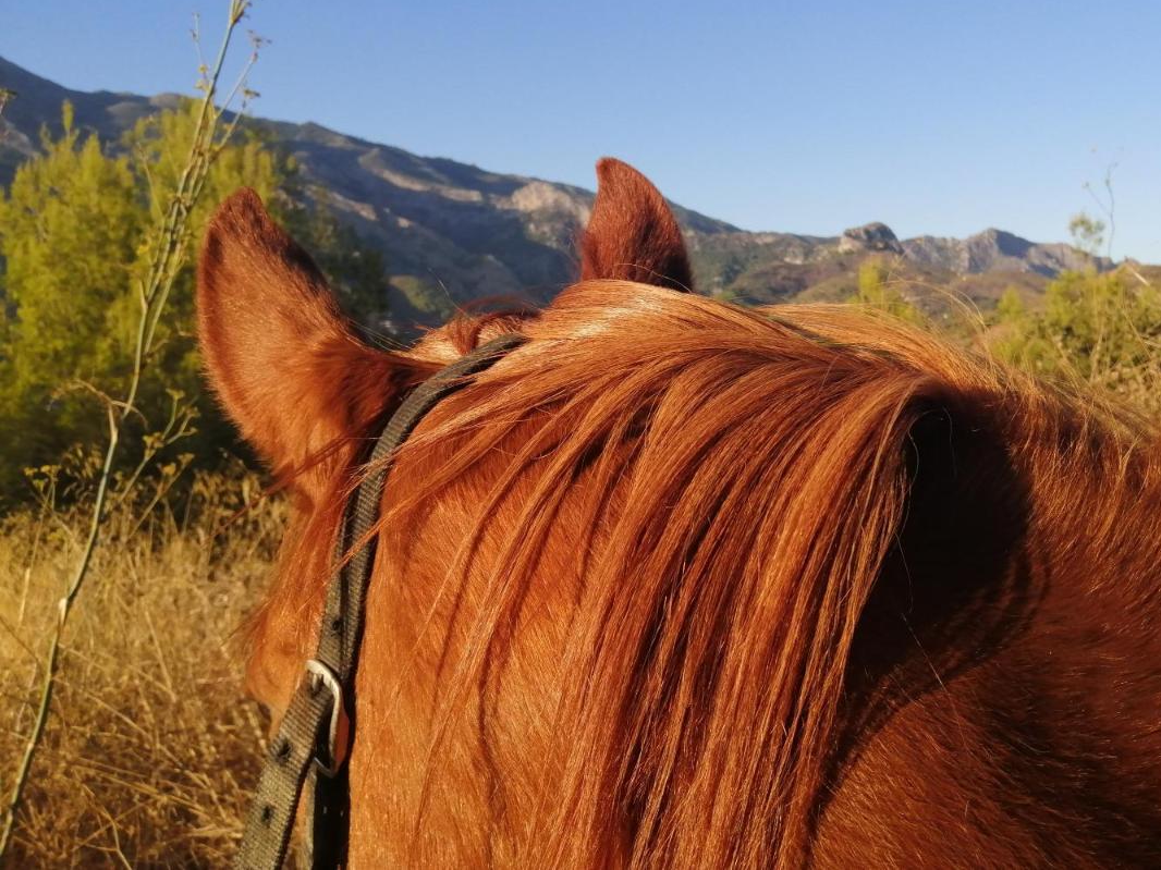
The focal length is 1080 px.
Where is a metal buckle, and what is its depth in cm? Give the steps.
Location: (335, 713)
Opposite edges: (321, 662), (334, 776)
Size in pixels = √((334 - 321)² + (776 - 662)²) = 115 px
Physical size ≈ 3.7 cm
Distance = focal length · physical size / size in pixels = 1080 · 3.7 / 115 = 34.7 cm
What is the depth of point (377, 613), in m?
0.346
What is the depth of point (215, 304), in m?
0.424
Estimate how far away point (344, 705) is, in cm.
34.7
